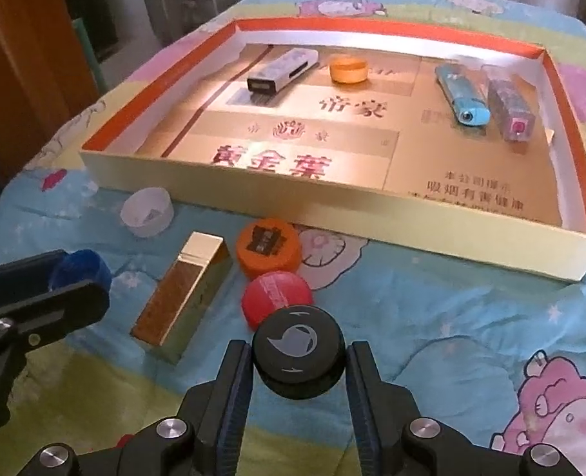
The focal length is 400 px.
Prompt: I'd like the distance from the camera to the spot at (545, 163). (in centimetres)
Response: Approximately 21 centimetres

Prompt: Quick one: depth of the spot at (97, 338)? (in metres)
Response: Approximately 0.17 metres

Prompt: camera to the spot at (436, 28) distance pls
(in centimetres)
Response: Approximately 30 centimetres

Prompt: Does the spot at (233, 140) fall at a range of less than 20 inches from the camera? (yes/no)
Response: Yes

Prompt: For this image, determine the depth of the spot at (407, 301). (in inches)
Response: Approximately 6 inches

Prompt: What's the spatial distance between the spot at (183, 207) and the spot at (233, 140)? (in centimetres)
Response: Approximately 6 centimetres

